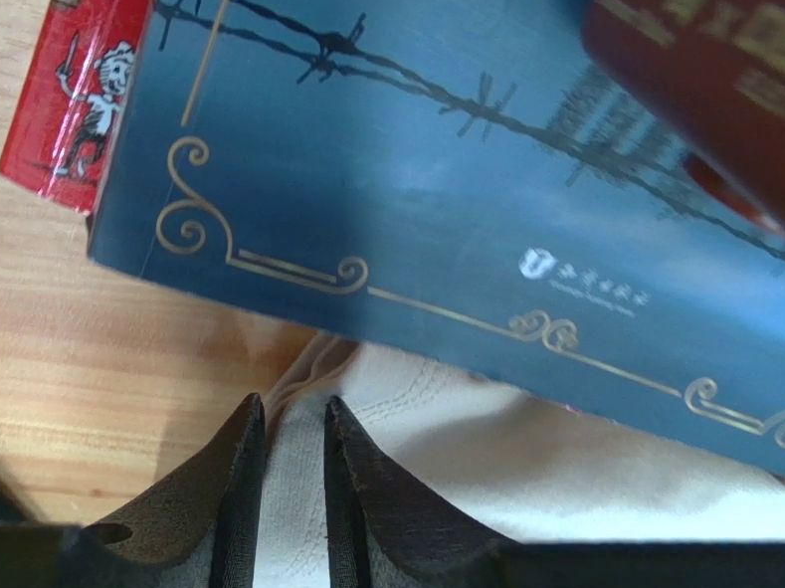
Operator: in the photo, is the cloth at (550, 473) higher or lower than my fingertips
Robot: Lower
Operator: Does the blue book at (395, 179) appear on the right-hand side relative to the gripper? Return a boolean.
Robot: True
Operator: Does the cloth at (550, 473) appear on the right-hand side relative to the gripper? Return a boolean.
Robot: True
